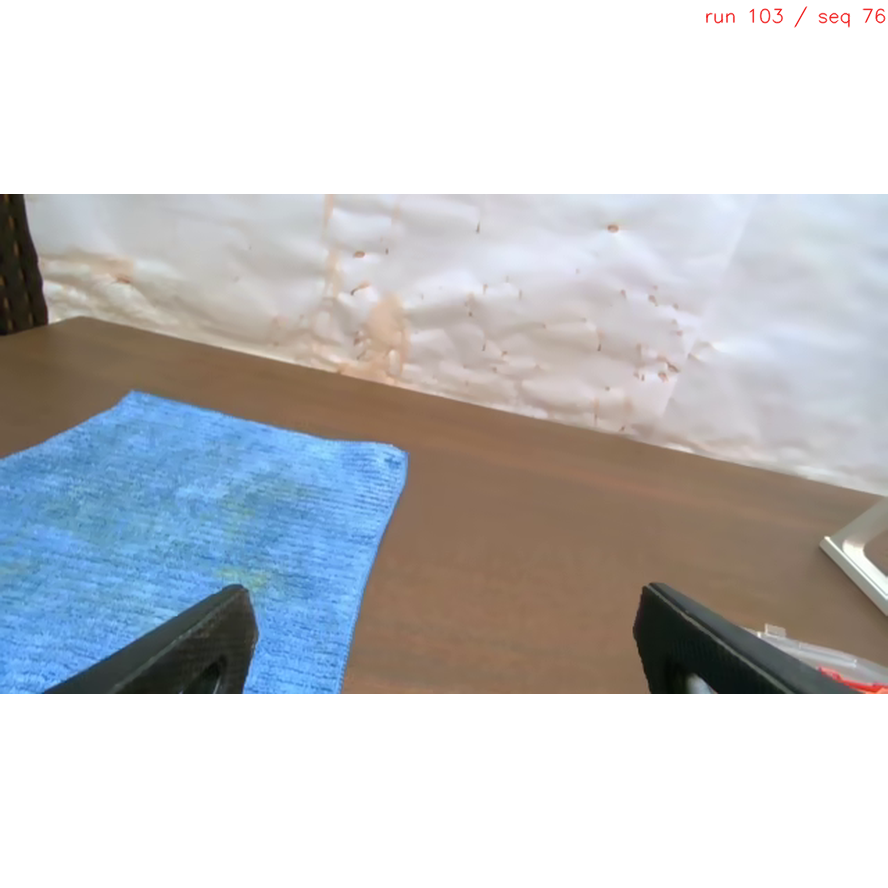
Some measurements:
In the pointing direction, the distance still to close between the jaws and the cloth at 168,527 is 18cm.
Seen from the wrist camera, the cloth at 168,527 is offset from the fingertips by 20cm left.
